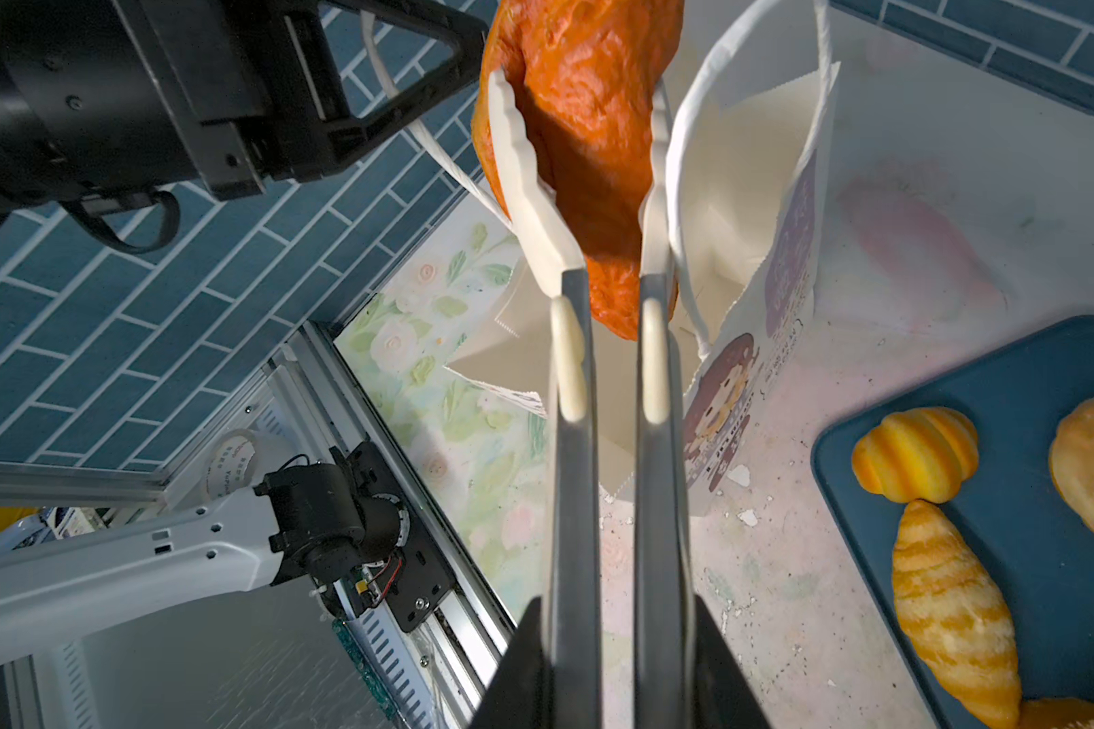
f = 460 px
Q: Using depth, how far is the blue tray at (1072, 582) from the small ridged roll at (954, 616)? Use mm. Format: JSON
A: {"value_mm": 106}
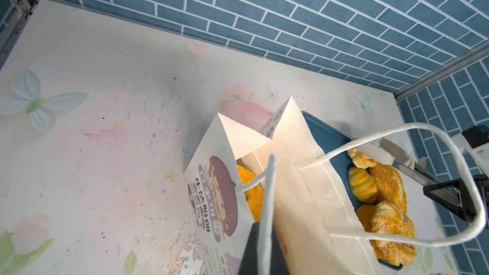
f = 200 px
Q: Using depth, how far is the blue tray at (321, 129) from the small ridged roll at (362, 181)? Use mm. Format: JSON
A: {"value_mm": 166}
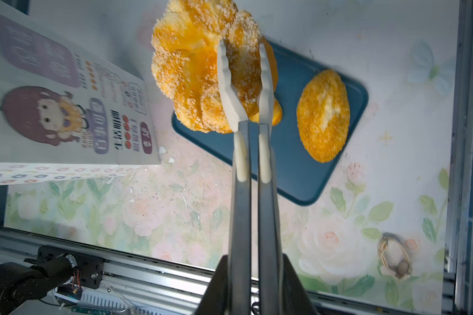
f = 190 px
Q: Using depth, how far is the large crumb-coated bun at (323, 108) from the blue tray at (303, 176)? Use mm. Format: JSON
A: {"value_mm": 137}
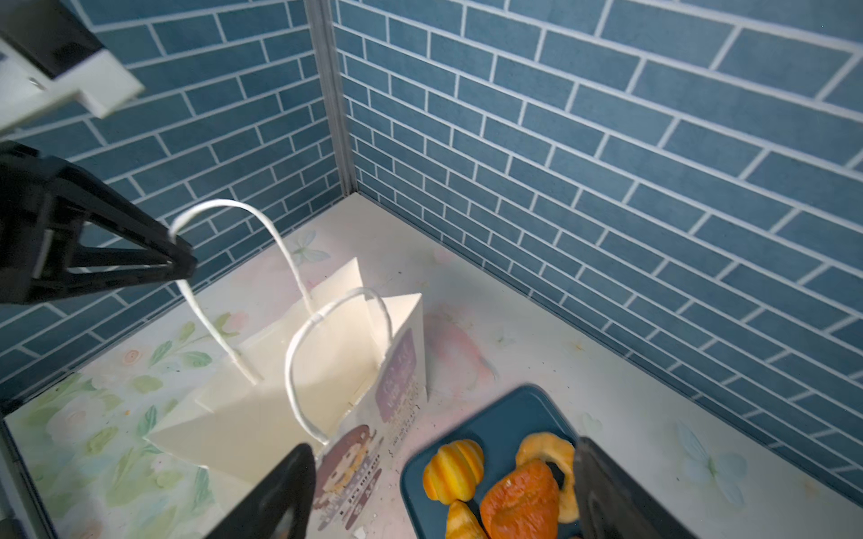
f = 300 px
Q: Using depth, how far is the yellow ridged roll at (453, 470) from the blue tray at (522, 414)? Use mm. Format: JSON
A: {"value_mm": 159}
